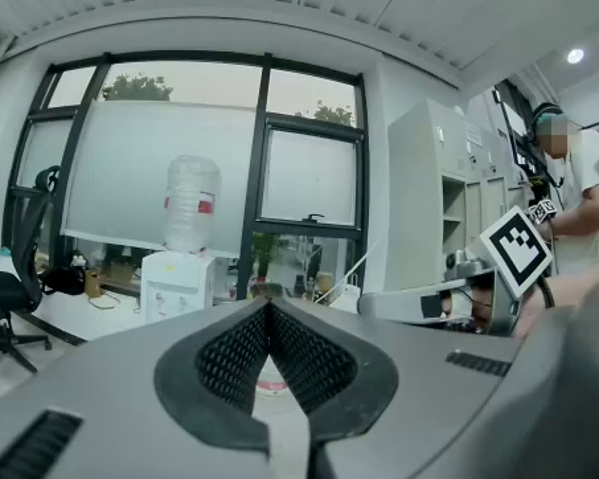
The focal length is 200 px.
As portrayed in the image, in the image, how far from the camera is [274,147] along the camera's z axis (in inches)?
57.14

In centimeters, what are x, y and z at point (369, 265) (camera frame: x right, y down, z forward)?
(54.5, 20.7, 156.8)

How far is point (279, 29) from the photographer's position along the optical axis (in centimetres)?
109.7

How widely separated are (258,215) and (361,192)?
0.867 meters

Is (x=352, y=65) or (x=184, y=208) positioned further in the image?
(x=352, y=65)

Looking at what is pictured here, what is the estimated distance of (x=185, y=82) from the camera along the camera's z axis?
4.054ft

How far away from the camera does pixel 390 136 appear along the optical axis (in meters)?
1.344

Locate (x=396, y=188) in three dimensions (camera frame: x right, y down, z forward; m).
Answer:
(0.676, -0.333, 1.318)

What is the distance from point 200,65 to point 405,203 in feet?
6.762

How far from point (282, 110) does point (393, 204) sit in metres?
1.174

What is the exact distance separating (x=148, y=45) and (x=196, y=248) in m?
2.017

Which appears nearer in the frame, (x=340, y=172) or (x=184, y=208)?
(x=184, y=208)

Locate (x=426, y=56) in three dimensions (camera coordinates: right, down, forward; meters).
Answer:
(1.409, -1.779, 1.403)

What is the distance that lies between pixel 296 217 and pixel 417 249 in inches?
33.62

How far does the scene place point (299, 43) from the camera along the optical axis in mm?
1245

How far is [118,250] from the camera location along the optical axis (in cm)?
128.1

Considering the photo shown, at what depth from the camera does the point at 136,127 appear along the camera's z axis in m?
1.145

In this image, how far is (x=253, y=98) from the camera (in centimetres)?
139.7

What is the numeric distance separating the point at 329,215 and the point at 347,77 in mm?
1429

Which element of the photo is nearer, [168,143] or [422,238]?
[422,238]

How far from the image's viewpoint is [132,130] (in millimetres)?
1137
